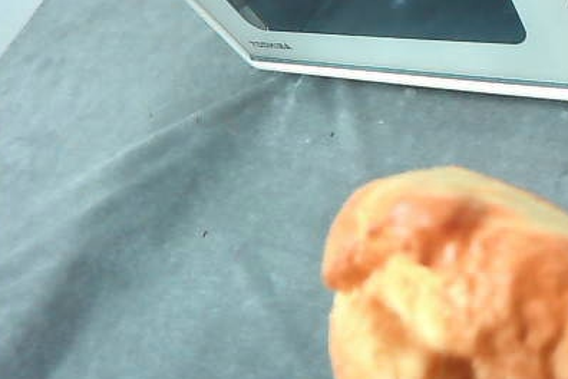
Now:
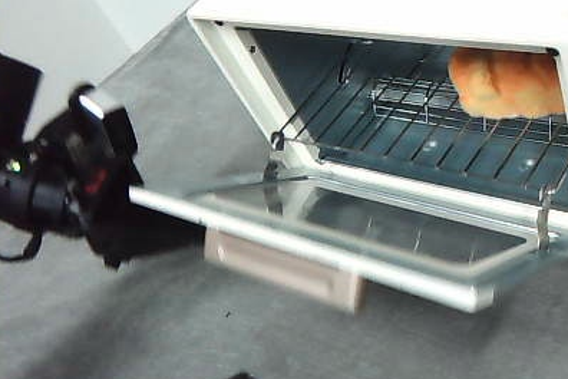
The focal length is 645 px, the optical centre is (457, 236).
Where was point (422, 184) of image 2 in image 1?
[388, 50]
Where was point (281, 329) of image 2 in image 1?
[261, 244]
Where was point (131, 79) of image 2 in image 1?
out of view
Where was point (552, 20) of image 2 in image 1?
out of view
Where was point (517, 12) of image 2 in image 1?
out of view
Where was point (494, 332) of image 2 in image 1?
hidden
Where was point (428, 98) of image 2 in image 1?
out of view
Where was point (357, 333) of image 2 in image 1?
hidden
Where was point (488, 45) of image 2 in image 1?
out of view
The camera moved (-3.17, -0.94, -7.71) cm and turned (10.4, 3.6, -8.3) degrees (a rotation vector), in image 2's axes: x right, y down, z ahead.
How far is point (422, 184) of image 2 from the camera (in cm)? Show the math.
Match in image 1: (388, 50)
Lens distortion: small
Corrected for the turn = (388, 50) rotated by (-10.4, -3.6, 8.3) degrees = (369, 160)
Shift in x = 369 − 422 = -53 px
Pixels from centre = 369 − 457 = -88 px
Depth = (focal length × move right − pixels from centre × move ahead) / shift = (645 × (-3.17) − (-88) × (-7.71)) / (-53) = (-2044.65 − 678.48) / (-53) = -2723.13 / (-53) = 51.4 cm
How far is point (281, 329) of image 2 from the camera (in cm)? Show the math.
Match in image 1: (261, 244)
Lens distortion: small
Corrected for the turn = (261, 244) rotated by (-10.4, -3.6, 8.3) degrees = (205, 331)
Shift in x = 205 − 281 = -76 px
Pixels from centre = 205 − 457 = -252 px
Depth = (focal length × move right − pixels from centre × move ahead) / shift = (645 × (-3.17) − (-252) × (-7.71)) / (-76) = (-2044.65 − 1942.92) / (-76) = -3987.57 / (-76) = 52.5 cm
